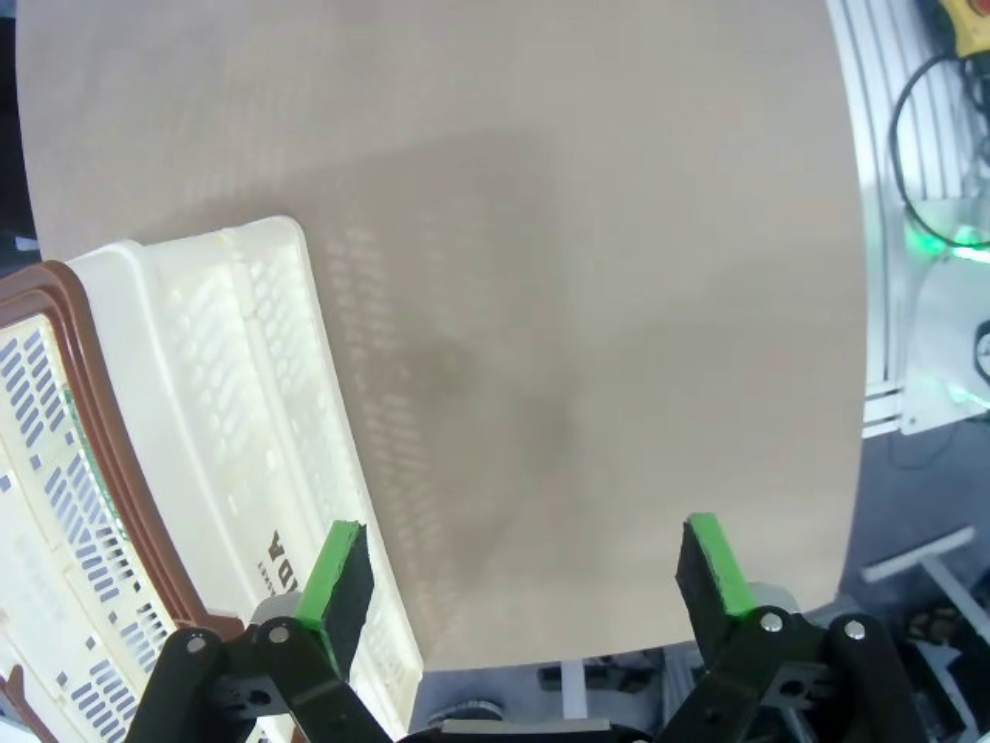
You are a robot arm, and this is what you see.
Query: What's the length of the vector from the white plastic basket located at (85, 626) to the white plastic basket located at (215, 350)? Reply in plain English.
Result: approx 30.8cm
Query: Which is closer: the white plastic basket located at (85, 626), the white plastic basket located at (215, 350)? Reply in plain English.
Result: The white plastic basket located at (215, 350), I think.
